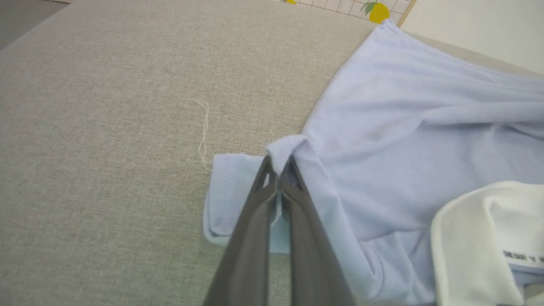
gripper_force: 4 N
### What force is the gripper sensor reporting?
4 N

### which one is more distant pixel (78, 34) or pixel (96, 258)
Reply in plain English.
Pixel (78, 34) is the more distant one.

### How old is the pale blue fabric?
I can't tell its age from a photo.

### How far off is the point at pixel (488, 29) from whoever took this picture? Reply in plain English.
Depth: 0.900 m.

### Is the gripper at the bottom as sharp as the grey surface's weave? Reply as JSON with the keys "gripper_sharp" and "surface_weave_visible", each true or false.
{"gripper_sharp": false, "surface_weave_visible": true}

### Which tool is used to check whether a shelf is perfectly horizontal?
a spirit level

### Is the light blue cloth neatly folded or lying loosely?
lying loosely, with wrinkles

